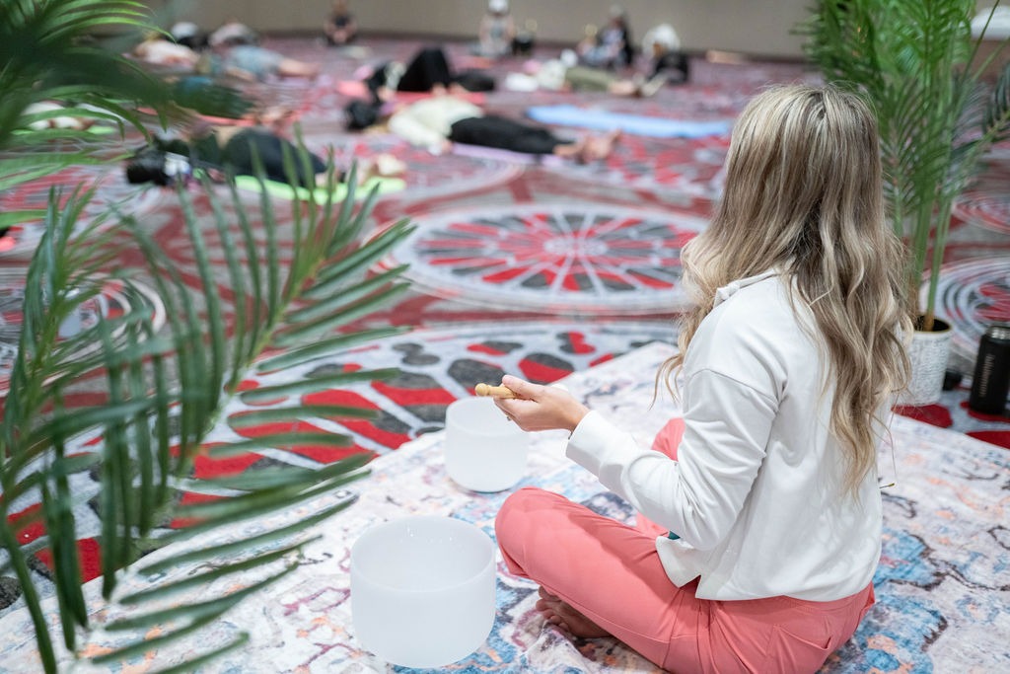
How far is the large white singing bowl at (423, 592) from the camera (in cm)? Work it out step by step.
Edges: (423, 515), (423, 668)
True size ≈ 21.5 cm
Size in pixels = 668 - 515 = 153 px
Focal length ≈ 990 px
Depth = focal length × true size / size in pixels = 990 × 21.5 / 153 = 139.1 cm
